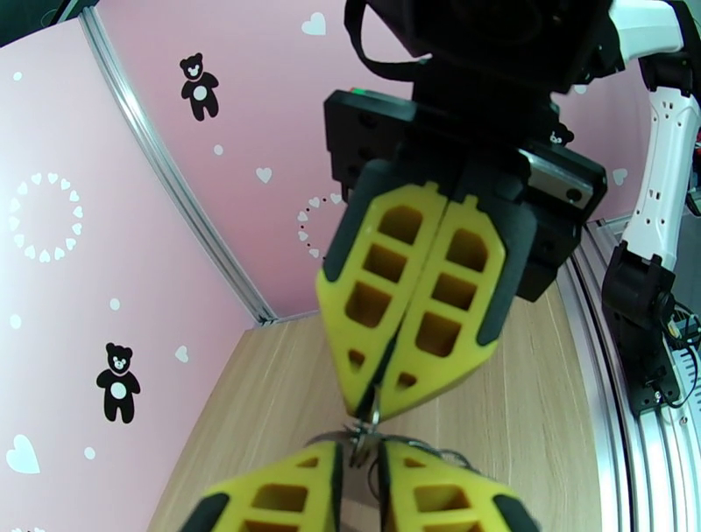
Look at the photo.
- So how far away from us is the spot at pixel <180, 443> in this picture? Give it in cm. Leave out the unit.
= 60.9
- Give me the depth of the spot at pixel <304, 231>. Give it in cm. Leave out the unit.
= 77.3
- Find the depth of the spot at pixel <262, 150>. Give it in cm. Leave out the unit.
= 68.4
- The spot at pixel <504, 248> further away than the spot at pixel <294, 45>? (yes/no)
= no
